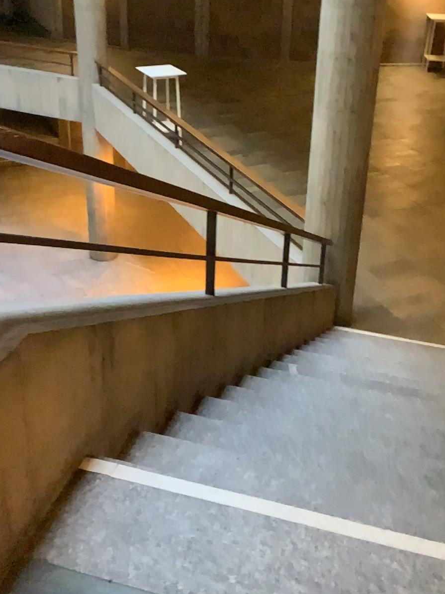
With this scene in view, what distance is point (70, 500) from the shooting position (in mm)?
1976

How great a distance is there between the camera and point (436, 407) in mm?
3646

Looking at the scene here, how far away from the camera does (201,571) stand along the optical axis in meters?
1.78

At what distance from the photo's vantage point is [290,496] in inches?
84.1

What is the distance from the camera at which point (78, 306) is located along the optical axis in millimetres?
2073

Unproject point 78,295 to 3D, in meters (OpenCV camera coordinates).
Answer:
(-0.41, -0.01, 2.23)

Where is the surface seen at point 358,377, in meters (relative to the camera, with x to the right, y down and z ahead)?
(0.71, 0.42, 4.16)

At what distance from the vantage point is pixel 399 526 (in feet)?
6.47

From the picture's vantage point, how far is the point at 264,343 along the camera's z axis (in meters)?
4.07

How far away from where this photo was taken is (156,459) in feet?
7.77

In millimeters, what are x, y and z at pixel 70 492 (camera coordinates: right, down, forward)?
(-377, 486, 2007)

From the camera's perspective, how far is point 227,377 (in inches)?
137
